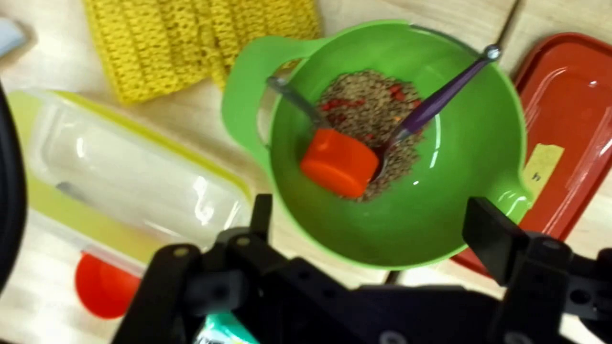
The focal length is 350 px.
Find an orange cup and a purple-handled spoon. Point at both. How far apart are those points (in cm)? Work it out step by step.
Orange cup: pixel (338, 164), depth ≈ 28.0 cm
Purple-handled spoon: pixel (432, 105), depth ≈ 27.0 cm
Offset in the image plane ≈ 8.4 cm
Depth offset = 28.0 - 27.0 = 1.0 cm
Straight-line distance = sqrt(offset in the image plane^2 + depth offset^2) = sqrt(8.4^2 + 1.0^2) = 8.5 cm
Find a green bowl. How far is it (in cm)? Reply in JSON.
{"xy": [396, 232], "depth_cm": 32.0}
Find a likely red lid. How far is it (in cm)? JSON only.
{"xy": [564, 77], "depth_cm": 32.8}
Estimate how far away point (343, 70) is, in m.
0.309
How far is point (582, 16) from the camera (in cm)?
31.8
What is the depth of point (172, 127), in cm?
35.2
